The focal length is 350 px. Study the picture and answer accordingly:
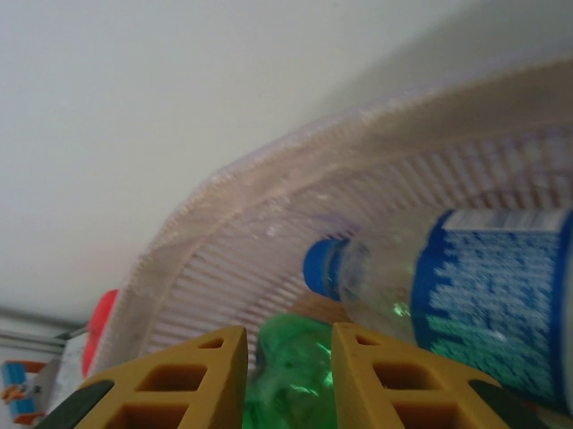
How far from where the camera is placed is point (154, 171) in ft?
1.537

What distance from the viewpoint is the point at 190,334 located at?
0.188 m

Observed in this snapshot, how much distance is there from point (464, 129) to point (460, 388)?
0.252ft

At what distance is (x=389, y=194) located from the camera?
142 mm

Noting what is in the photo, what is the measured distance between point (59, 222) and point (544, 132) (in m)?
0.627

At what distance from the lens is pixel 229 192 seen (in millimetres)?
160

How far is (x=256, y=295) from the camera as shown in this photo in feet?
0.684

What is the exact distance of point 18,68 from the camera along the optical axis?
1.110ft

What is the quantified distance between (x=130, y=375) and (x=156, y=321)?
0.117 m

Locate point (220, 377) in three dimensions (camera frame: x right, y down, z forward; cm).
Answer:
(-1.2, 3.1, 6.5)

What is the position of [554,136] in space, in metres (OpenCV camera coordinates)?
(0.077, -0.022, 0.100)

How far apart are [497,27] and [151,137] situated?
1.261ft

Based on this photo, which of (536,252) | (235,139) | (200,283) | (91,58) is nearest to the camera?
(536,252)

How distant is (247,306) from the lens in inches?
8.19

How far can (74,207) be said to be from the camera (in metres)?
0.523

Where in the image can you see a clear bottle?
[448, 295]

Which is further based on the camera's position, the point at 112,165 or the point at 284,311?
the point at 112,165

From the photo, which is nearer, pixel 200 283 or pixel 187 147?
pixel 200 283
